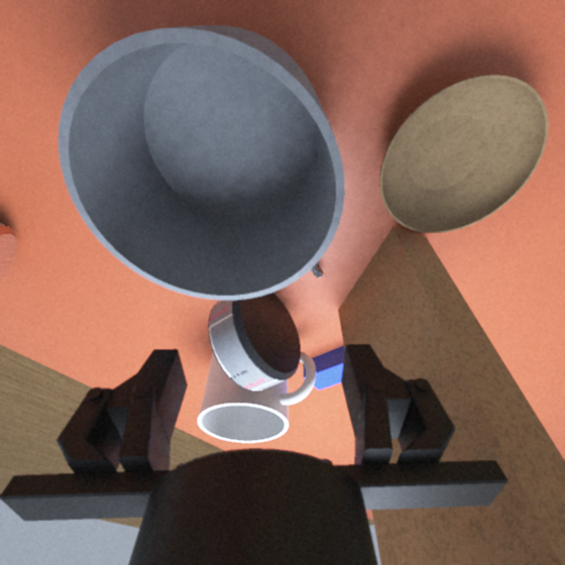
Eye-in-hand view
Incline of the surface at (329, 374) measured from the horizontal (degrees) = 1
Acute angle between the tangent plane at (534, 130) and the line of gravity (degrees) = 31
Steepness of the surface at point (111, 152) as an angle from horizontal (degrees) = 89
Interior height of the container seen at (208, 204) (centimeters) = 8
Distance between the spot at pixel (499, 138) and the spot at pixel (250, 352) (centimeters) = 21
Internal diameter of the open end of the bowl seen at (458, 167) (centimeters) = 9
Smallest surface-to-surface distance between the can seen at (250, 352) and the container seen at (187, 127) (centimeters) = 4
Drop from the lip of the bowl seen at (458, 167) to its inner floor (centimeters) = 2
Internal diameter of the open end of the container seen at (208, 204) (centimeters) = 11
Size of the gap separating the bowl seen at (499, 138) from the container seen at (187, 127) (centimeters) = 3
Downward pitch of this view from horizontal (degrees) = 48
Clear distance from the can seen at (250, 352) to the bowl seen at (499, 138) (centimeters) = 12
